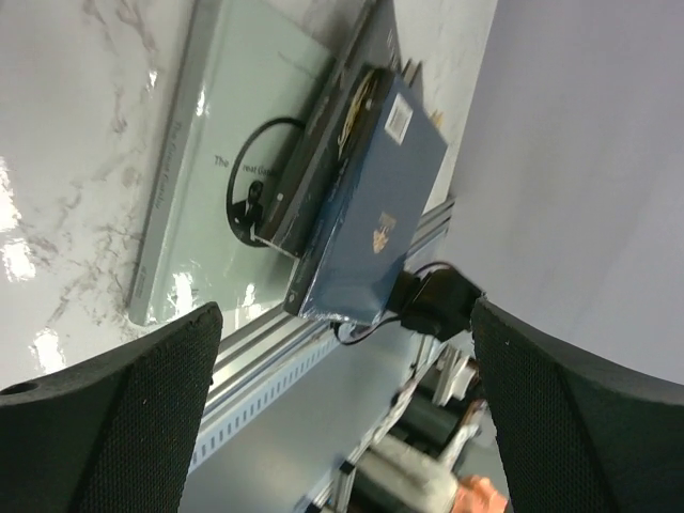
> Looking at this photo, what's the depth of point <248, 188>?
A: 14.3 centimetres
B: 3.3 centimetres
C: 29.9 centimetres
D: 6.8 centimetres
C
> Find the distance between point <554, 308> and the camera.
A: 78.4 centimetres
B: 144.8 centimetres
A
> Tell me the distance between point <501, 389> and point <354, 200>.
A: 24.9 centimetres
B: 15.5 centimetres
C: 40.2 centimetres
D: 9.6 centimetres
A
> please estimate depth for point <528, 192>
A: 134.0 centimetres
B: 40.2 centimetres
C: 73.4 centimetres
C
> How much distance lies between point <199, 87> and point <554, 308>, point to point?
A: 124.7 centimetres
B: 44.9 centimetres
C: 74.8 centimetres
C
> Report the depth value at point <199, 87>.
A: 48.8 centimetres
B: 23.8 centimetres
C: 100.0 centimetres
B
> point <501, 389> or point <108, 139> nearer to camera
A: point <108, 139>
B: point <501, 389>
B
